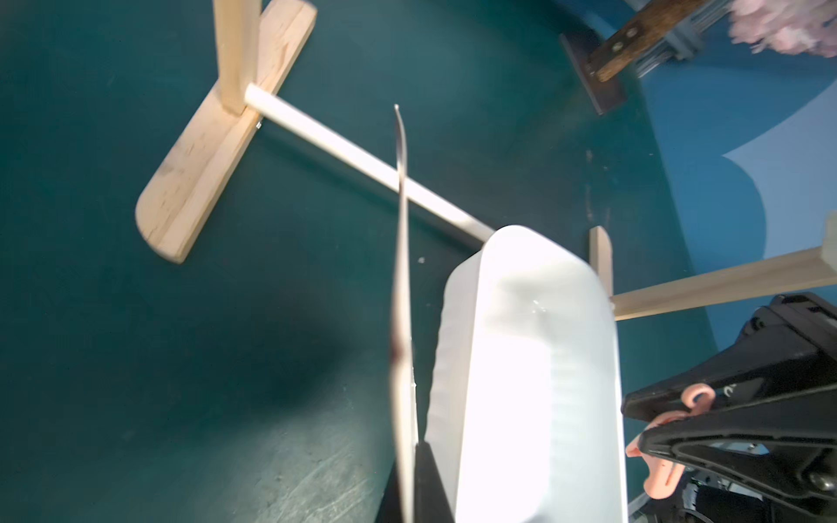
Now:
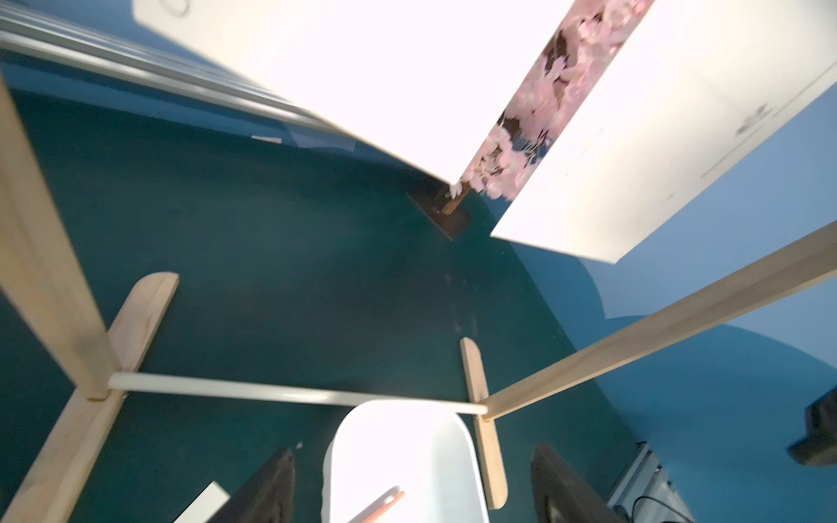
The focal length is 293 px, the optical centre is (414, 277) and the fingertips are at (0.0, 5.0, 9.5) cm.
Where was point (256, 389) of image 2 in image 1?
[394, 174]
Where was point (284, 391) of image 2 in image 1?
[420, 190]
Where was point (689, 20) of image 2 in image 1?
out of view
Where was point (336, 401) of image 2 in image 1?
[469, 228]
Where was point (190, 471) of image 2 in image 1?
[318, 235]
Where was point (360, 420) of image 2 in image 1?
[505, 241]
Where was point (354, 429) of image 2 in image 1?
[499, 248]
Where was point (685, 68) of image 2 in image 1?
out of view
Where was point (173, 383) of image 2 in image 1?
[310, 127]
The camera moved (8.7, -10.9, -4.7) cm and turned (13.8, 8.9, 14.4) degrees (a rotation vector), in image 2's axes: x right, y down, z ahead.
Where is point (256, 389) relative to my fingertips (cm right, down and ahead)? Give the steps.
Match in image 1: (394, 174)
Lens distortion: small, but non-square pixels can throw off triangulation
Depth: about 27.9 cm
Right of the camera: about -15.0 cm
Down from the camera: about 9.9 cm
Offset = (right, down, depth) - fingertips = (-15.0, 9.9, 27.9) - (0.0, 5.0, 9.5) = (-15.0, 4.9, 18.4) cm
Between the fingers? no
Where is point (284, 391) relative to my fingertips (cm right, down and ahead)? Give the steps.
Match in image 1: (420, 190)
Lens distortion: small, but non-square pixels can throw off triangulation
Depth: about 29.1 cm
Right of the camera: about -12.9 cm
Down from the camera: about 10.5 cm
Offset = (right, down, depth) - fingertips = (-12.9, 10.5, 29.1) - (0.0, 5.0, 9.5) = (-12.9, 5.5, 19.6) cm
Between the fingers? no
